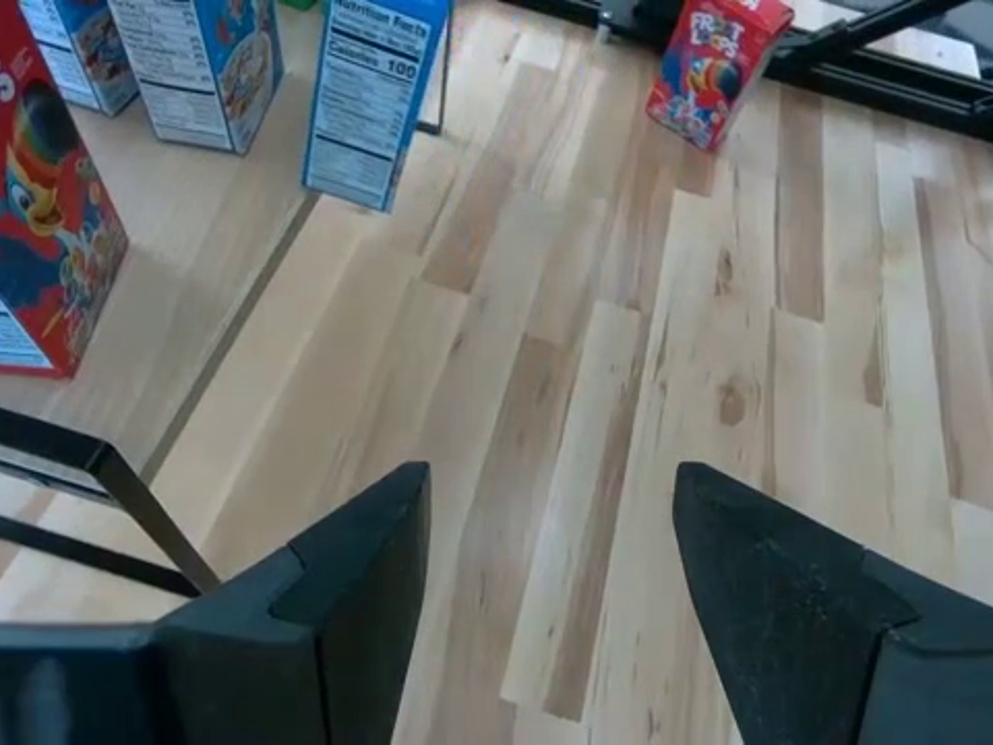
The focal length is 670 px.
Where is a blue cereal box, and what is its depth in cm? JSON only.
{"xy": [379, 34], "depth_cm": 24.5}
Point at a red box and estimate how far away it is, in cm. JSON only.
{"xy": [700, 63], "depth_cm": 55.6}
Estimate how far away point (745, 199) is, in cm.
58.1
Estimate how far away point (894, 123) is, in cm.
67.5
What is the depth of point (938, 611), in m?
0.06
